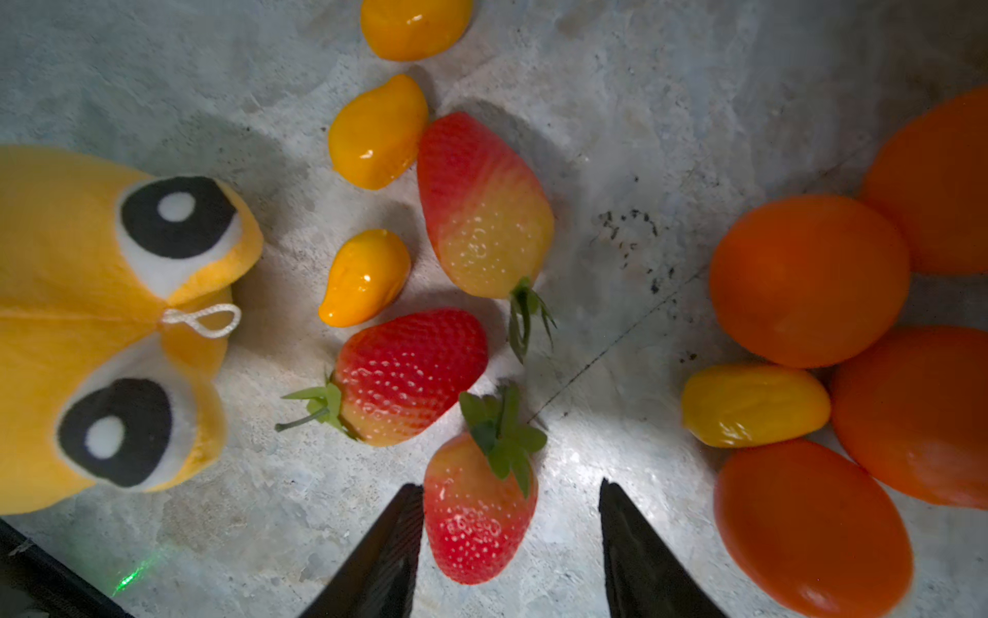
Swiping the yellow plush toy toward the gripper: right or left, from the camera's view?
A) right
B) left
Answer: A
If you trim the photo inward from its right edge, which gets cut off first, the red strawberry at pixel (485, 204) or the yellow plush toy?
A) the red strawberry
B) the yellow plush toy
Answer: A
